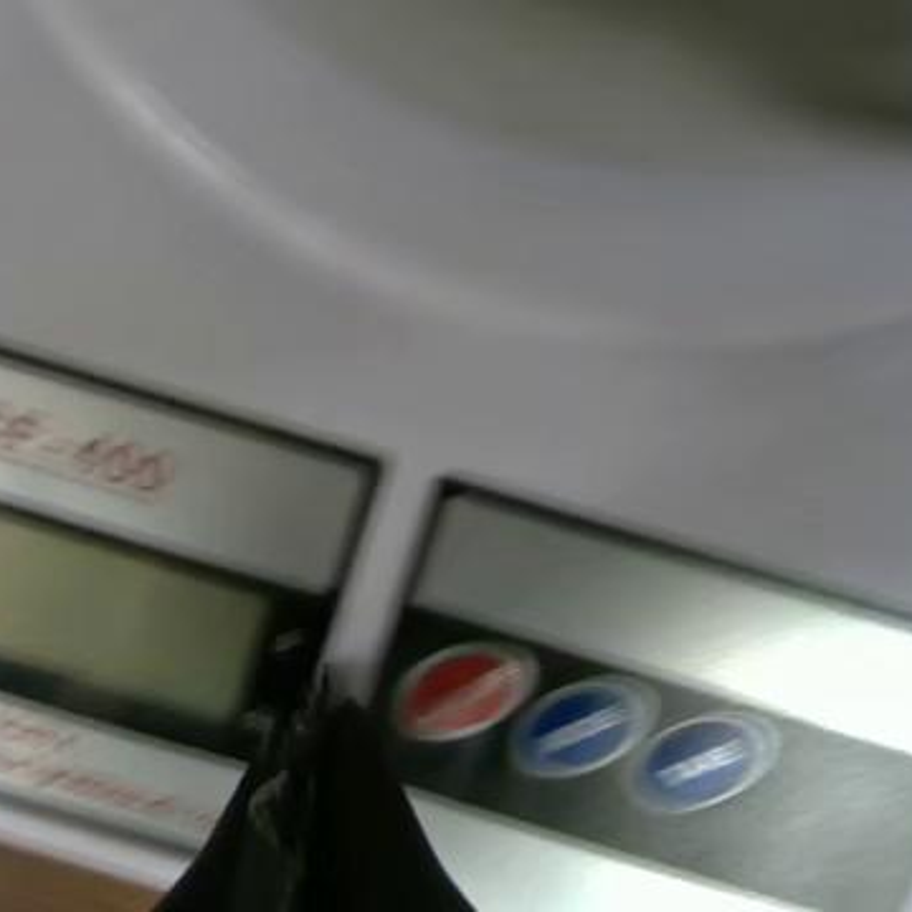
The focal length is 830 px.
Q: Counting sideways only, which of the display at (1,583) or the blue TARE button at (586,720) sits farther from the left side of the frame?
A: the blue TARE button
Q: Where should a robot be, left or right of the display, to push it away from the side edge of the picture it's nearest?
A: left
